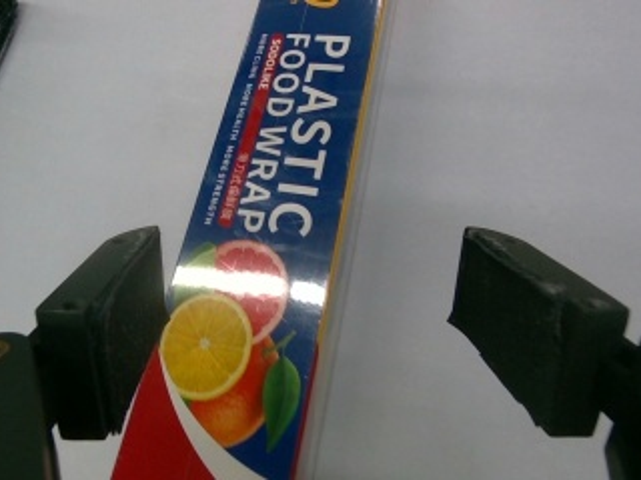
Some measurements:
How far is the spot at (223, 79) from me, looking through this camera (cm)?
About 23.4 cm.

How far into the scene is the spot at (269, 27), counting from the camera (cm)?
About 17.5 cm.

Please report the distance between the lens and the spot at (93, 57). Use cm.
About 25.3 cm.

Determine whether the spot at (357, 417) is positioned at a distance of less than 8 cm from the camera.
Nope.

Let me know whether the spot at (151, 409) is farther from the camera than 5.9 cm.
Yep.

